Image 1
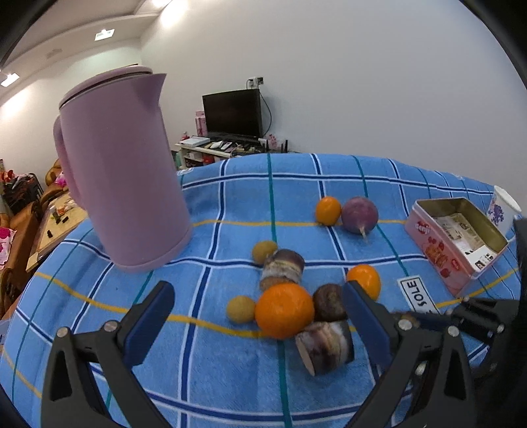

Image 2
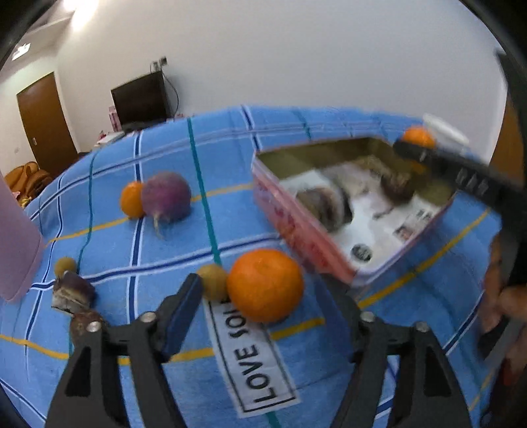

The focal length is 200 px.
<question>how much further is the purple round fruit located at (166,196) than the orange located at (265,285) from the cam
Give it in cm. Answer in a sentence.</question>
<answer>The purple round fruit located at (166,196) is 6.5 cm farther back.</answer>
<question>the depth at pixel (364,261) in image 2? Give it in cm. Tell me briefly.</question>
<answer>Roughly 15.0 cm.</answer>
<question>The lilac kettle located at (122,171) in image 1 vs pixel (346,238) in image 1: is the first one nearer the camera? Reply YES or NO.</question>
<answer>YES</answer>
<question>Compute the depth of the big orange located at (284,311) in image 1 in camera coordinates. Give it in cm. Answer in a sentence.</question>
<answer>It's roughly 13.9 cm from the lens.</answer>
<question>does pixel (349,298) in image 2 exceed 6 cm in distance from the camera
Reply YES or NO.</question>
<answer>YES</answer>
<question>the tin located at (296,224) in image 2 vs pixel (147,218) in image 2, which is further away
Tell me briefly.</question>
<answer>Looks like pixel (147,218) in image 2.</answer>
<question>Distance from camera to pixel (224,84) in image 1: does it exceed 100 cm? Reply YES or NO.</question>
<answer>YES</answer>
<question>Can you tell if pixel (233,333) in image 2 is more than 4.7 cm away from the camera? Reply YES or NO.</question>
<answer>YES</answer>
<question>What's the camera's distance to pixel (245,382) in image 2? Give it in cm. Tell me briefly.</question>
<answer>Roughly 9.1 cm from the viewpoint.</answer>
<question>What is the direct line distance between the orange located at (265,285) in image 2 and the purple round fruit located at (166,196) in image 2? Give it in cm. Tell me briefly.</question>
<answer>Best guess: 12.1 cm.</answer>
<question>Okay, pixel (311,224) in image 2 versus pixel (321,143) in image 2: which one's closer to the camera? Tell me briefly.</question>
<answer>Going with pixel (311,224) in image 2.</answer>
